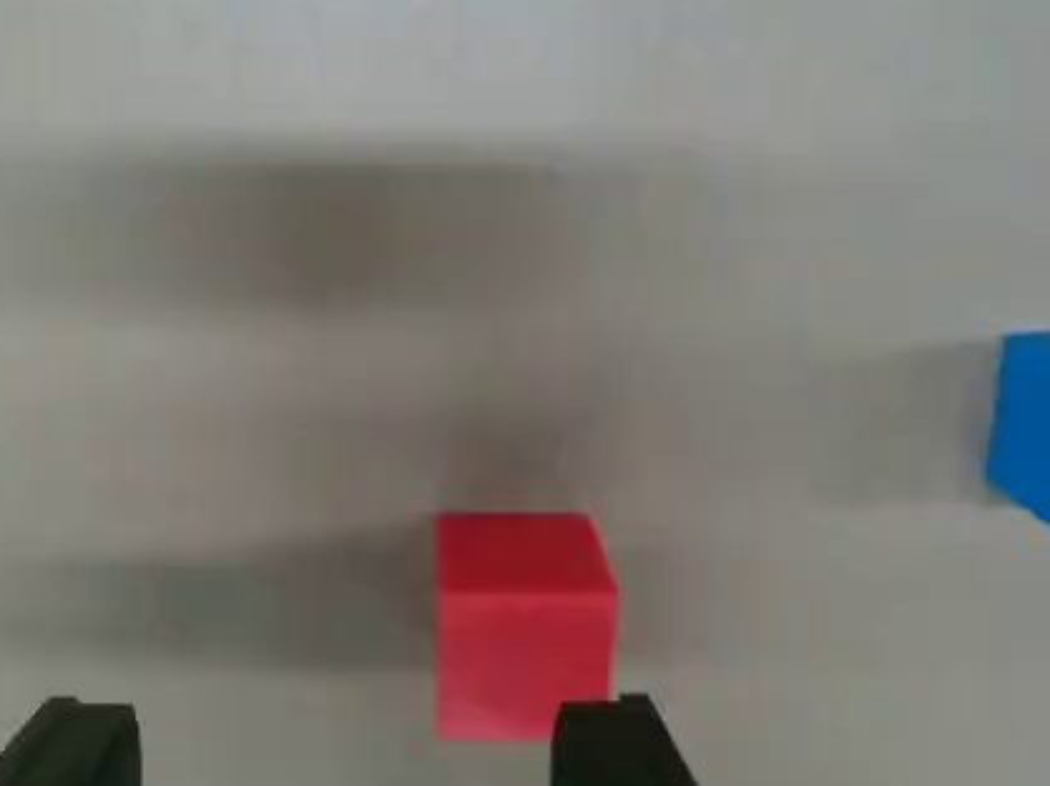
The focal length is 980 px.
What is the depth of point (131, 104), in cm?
18.7
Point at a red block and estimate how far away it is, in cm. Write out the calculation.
Pixel: (526, 636)
Edges: (527, 513), (527, 737)
Apparent span = 737 - 513 = 224 px
True span: about 4.7 cm
Distance from the camera = focal length * true span / apparent span = 980 * 4.7 / 224 = 20.6 cm
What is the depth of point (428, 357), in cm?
20.5
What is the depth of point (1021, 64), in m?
0.188
